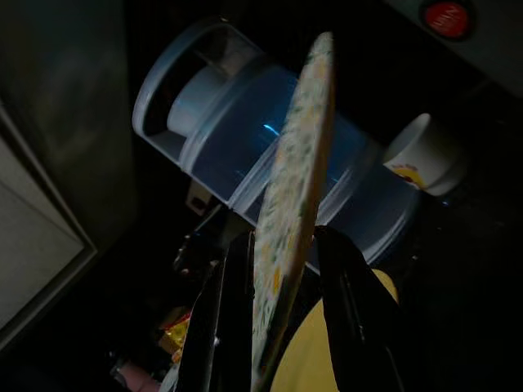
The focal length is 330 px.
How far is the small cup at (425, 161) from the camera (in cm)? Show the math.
True size ≈ 8.0 cm
Edge pixels: (406, 180), (451, 136)
Apparent size = √((451 − 406)² + (180 − 136)²) = 63 px
Distance from the camera = focal length × true size / apparent size = 330 × 8.0 / 63 = 41.9 cm
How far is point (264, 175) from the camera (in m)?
0.456
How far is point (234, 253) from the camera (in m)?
0.091
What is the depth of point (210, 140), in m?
0.456
